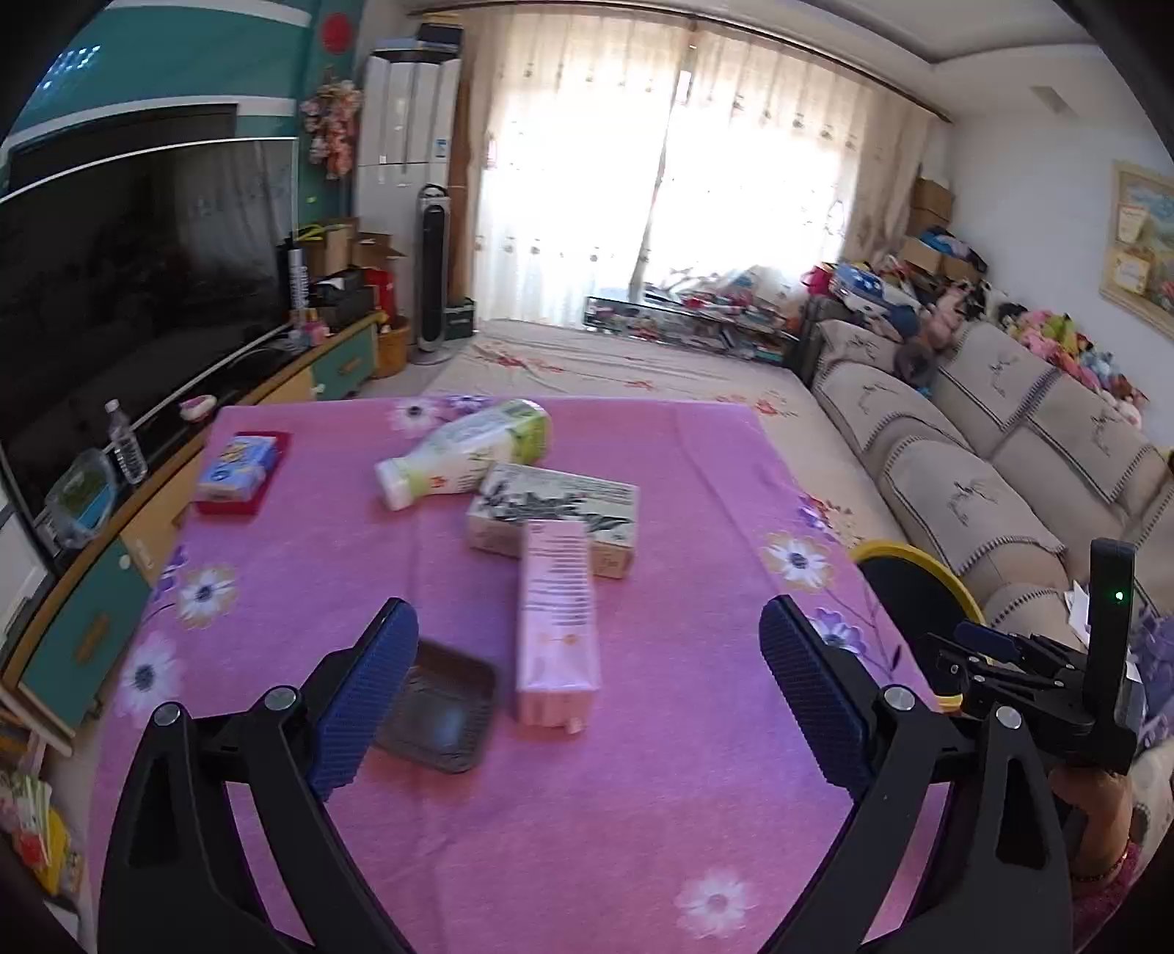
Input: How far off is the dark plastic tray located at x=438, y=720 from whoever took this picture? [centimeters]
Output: Approximately 22 centimeters.
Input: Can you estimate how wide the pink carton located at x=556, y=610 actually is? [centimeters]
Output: 4 centimeters, roughly.
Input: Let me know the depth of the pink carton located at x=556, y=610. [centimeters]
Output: The camera is 23 centimeters from the pink carton located at x=556, y=610.
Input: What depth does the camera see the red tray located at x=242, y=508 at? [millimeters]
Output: That's 305 millimeters.
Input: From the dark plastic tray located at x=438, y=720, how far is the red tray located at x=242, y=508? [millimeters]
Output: Looks like 252 millimeters.
